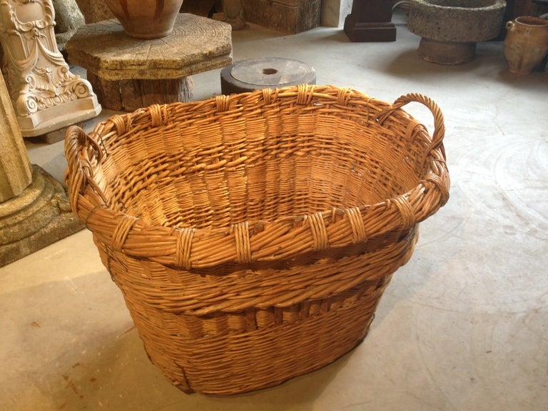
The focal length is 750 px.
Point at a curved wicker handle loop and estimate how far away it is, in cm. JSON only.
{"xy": [80, 163], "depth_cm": 150.9}
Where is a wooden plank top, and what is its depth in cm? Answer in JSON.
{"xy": [155, 53], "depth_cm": 253.4}
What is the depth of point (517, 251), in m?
2.152
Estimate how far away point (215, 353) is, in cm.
158.1
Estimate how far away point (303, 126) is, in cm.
201.4
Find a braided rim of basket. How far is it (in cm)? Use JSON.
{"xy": [259, 230], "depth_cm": 136.5}
